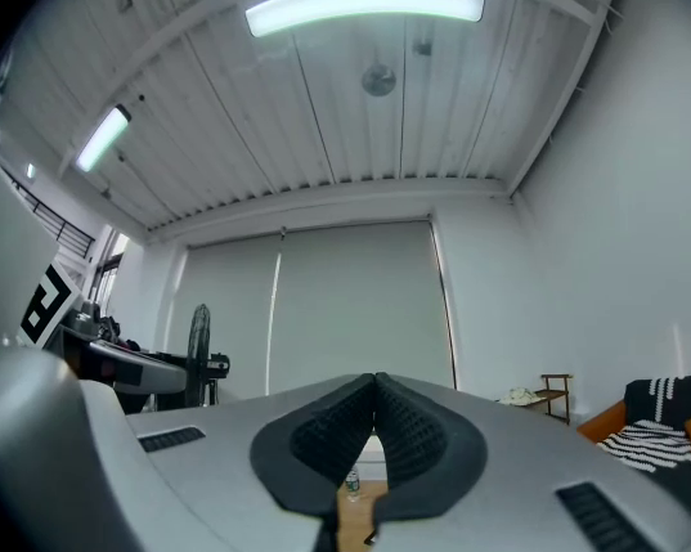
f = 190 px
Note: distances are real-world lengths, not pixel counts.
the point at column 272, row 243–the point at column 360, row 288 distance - 1.4 m
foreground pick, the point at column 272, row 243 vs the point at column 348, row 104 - the point at column 348, row 104
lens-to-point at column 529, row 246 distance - 1.7 m
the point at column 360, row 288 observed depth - 2.1 m
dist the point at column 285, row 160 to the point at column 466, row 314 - 2.5 m
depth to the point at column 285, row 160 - 2.0 m
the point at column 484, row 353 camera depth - 1.4 m
